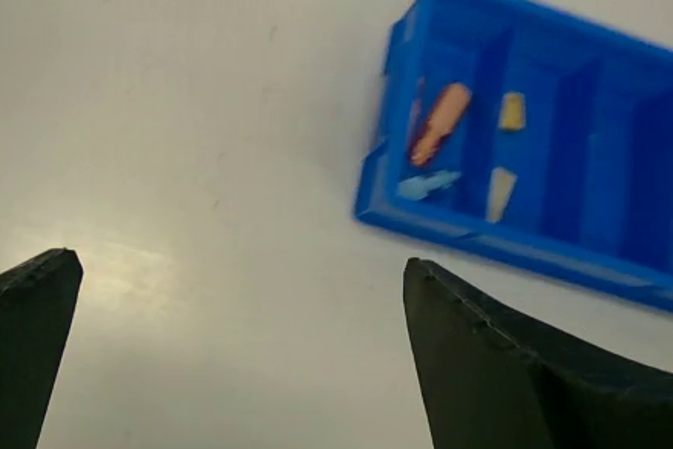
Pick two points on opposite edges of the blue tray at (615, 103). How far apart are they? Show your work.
Physical size ≈ 20.2 cm
Opposite edges: (542, 272), (613, 31)
Apparent size = √((613 − 542)² + (272 − 31)²) = 251 px
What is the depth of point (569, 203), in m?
0.490
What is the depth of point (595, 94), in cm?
49.5
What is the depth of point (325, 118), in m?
0.508
